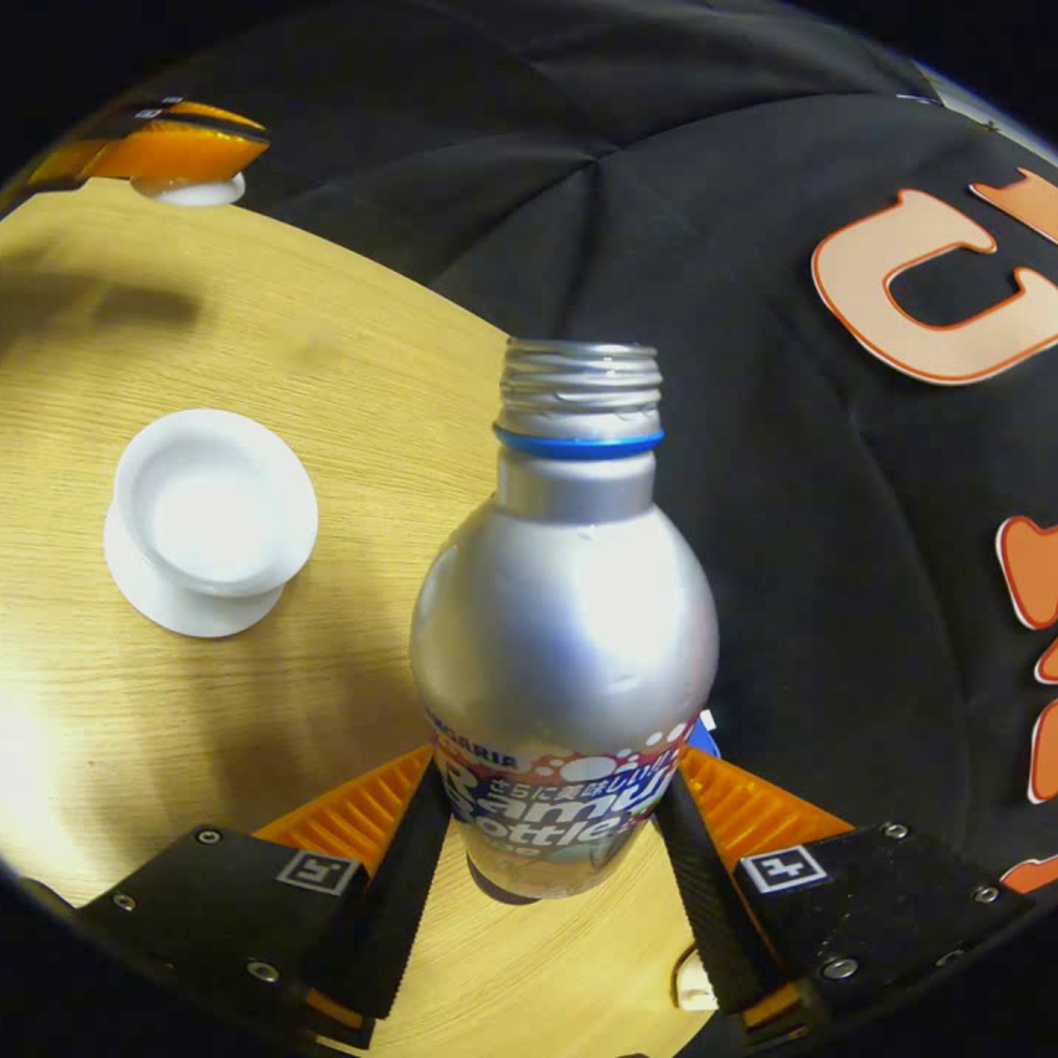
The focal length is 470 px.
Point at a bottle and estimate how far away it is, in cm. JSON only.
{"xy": [565, 622], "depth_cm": 7.3}
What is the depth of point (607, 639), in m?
0.073
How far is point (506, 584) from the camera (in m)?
0.076
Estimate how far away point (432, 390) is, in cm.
35.4
